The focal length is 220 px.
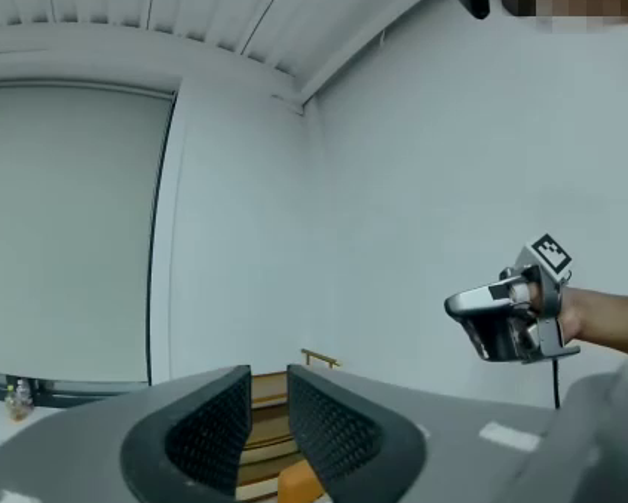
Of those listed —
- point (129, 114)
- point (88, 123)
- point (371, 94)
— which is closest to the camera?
point (88, 123)

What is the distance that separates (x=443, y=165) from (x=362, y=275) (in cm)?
70.0

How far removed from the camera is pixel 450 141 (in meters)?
0.957

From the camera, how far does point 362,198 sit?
4.371 ft

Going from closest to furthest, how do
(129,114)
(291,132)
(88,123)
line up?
(88,123) → (129,114) → (291,132)

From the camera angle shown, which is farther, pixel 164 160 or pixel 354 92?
pixel 354 92

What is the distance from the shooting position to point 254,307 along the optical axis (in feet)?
4.059

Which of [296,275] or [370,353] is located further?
[296,275]

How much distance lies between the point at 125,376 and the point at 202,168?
1.256m

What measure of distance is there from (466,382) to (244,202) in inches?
56.70

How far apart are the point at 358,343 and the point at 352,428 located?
1275 millimetres

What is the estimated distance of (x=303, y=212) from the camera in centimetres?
155.2

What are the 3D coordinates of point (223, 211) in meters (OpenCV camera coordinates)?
(-0.511, -0.235, 1.196)

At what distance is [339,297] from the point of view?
4.560 ft

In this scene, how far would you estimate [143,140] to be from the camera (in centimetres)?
101.4

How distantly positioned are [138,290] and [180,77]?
138.0 cm

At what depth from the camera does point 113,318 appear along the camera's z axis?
0.839m

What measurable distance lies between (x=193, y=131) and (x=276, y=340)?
138.4cm

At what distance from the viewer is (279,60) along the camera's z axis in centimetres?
160.6

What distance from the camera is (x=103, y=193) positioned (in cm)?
85.6

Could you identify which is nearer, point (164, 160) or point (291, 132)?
point (164, 160)

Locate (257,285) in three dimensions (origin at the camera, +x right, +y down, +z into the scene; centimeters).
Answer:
(-32.8, 20.1, 126.6)

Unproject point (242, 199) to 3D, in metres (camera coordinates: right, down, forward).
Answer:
(-0.423, -0.318, 1.282)
